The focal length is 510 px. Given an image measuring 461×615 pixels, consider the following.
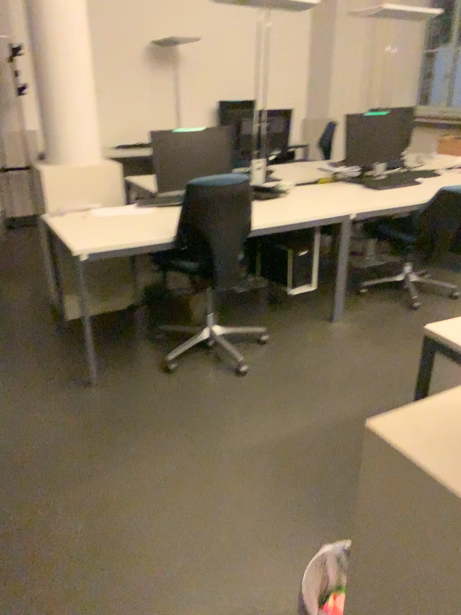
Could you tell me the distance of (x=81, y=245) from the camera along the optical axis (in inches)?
97.6

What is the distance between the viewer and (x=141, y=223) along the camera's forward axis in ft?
9.32

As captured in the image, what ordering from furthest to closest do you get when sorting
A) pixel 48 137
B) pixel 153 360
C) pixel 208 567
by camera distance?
pixel 48 137, pixel 153 360, pixel 208 567

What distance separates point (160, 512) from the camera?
184cm

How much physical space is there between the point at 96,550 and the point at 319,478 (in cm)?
86

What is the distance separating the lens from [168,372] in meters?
2.74

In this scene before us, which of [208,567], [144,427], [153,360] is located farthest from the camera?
[153,360]

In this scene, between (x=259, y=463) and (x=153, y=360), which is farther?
(x=153, y=360)

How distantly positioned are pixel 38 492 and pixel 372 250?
10.7 ft

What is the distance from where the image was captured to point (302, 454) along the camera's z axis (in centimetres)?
212

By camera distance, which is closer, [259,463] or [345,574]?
[345,574]

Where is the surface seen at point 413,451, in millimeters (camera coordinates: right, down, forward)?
(237, 194, 660)

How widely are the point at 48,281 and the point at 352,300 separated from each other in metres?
2.08

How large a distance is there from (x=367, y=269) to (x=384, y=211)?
3.17ft

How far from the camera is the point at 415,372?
8.85ft

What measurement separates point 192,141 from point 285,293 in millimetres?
1163

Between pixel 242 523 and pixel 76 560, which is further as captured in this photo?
pixel 242 523

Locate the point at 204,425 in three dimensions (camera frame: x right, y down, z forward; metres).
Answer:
(-0.12, 0.56, 2.32)

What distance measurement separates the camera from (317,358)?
2.88 m

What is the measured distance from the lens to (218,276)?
8.56ft

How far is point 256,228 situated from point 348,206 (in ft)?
2.22

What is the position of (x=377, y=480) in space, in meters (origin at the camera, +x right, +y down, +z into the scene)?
(0.21, 0.25, 0.72)

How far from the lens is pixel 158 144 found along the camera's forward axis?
3.12 metres
